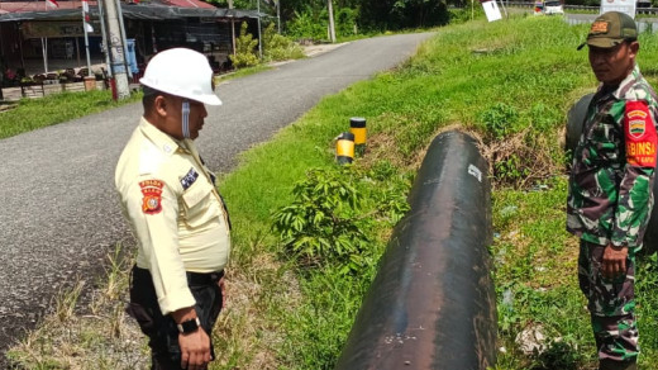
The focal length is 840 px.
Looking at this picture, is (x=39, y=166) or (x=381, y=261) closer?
(x=381, y=261)

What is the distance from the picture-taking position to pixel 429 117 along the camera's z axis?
10.0 meters

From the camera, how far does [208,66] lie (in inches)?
112

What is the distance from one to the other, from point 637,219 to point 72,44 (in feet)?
93.4

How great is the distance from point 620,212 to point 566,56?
1202 cm

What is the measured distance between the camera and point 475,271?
4.05 m

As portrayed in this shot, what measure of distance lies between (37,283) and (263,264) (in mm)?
1418

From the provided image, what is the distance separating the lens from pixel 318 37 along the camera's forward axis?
53192 mm

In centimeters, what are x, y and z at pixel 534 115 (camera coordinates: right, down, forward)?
(224, -76, 903)

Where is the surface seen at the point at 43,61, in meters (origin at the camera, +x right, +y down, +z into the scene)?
(-8.74, -3.76, 27.91)

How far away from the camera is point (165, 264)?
2.66 m

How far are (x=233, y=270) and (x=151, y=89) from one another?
2.96 meters

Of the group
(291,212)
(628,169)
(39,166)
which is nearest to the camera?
(628,169)

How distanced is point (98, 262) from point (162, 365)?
131 inches

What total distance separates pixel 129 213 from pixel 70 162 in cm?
807

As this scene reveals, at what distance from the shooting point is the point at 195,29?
3381 cm

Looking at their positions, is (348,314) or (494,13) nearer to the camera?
(348,314)

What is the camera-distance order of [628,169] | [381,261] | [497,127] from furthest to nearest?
[497,127]
[381,261]
[628,169]

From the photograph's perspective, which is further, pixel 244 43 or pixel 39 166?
pixel 244 43

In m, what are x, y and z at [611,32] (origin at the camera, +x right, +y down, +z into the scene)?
(1.09, -0.59, 3.18)

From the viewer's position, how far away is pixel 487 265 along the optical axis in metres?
4.33

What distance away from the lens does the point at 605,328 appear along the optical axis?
336cm

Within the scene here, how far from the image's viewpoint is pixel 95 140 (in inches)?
493
